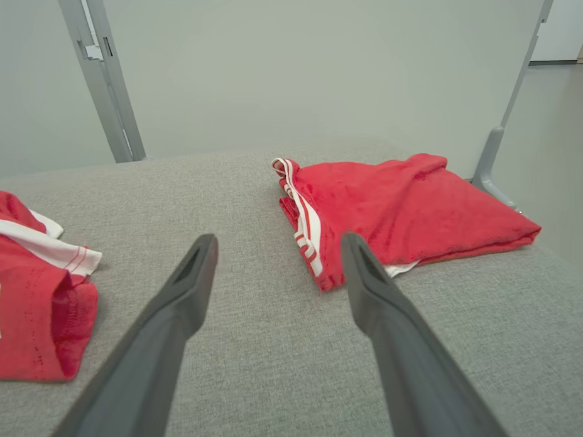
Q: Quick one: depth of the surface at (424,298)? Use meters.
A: 0.23m
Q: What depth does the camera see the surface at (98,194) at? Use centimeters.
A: 34cm
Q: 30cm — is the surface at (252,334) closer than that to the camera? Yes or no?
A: yes
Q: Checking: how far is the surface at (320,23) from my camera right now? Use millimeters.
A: 637mm
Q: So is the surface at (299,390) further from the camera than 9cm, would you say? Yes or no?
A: yes
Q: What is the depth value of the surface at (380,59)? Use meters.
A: 0.70m
